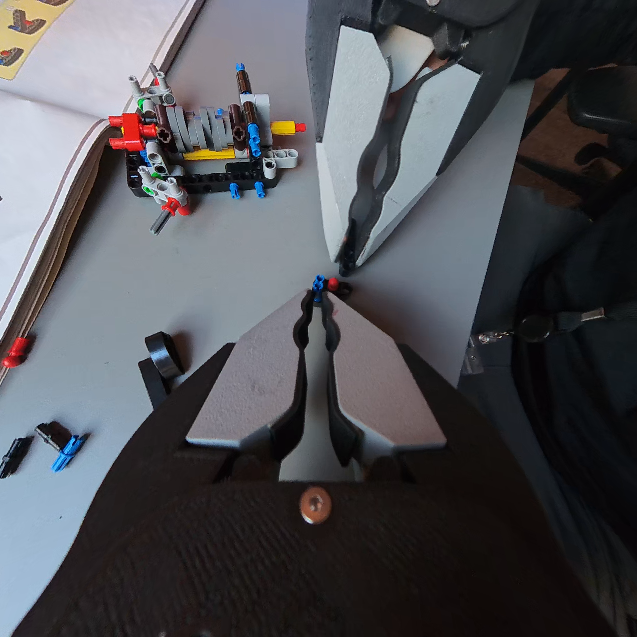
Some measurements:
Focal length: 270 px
> Is the spot at pixel (40, 65) less than 40 cm away from where the picture was taken? Answer yes or no.
Yes.
> Range to the spot at pixel (633, 436)?
About 18.9 cm.
> How far is the half-built model at (203, 144) from me, looking through this camera?
About 15.9 cm.
> which is deeper the red pin at (15, 351) or the open instruction booklet at (51, 138)
The open instruction booklet.
> The spot at pixel (385, 243) is it farther from camera than the blue pin at (318, 283)? Answer yes or no.
Yes.
> What's the distance to the spot at pixel (65, 454) from the camera position?
About 12.2 cm.
> distance from the red pin at (15, 351) to the spot at pixel (325, 549)?
About 17.5 cm.
> distance from camera to the spot at pixel (319, 525)?
About 4.8 cm.
